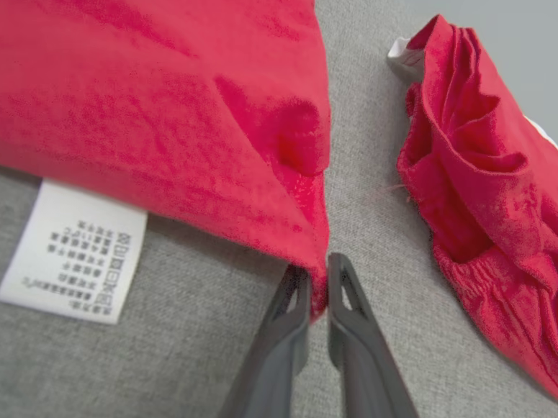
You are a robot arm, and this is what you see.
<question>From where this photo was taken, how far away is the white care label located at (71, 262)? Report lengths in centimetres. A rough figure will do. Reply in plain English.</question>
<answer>The white care label located at (71, 262) has a depth from the camera of 8 centimetres.</answer>
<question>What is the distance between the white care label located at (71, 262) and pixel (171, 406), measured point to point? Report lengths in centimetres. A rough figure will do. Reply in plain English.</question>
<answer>The 3D distance between the white care label located at (71, 262) and pixel (171, 406) comes to 4 centimetres.</answer>
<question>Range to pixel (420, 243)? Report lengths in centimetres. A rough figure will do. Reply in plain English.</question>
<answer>From the lens, pixel (420, 243) is about 14 centimetres away.</answer>
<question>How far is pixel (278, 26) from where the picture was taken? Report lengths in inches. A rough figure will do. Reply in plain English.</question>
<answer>Pixel (278, 26) appears at a camera distance of 5 inches.</answer>
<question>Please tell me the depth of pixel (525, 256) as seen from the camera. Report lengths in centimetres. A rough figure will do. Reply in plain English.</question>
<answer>Pixel (525, 256) is at a depth of 12 centimetres.</answer>
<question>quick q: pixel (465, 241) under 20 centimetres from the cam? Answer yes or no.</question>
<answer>yes</answer>
